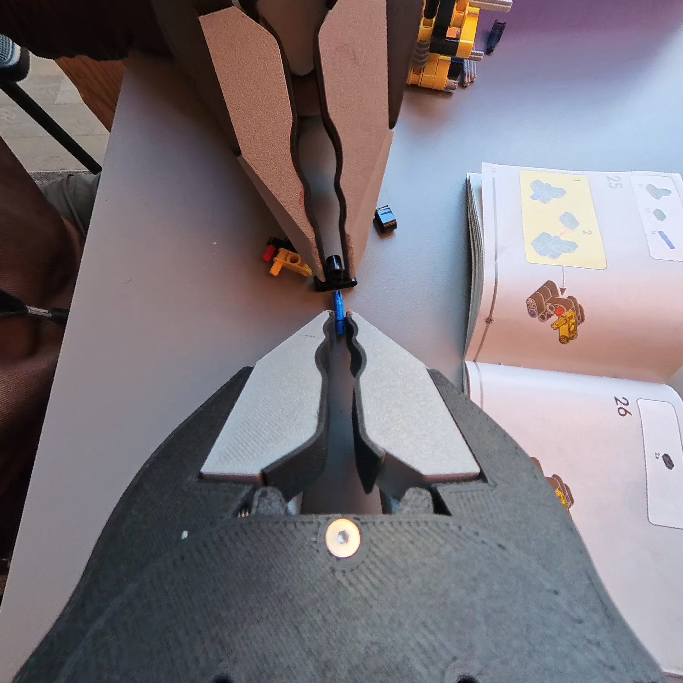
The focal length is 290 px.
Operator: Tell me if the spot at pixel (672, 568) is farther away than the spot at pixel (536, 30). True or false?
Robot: false
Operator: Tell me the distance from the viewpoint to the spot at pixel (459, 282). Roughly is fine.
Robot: approximately 0.16 m
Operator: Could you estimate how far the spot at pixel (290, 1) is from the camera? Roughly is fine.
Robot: approximately 0.11 m
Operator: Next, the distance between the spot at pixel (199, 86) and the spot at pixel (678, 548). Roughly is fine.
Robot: approximately 0.27 m
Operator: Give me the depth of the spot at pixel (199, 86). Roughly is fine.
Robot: approximately 0.11 m
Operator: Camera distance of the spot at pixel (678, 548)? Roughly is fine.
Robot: approximately 0.12 m
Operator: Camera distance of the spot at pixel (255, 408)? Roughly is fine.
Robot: approximately 0.08 m
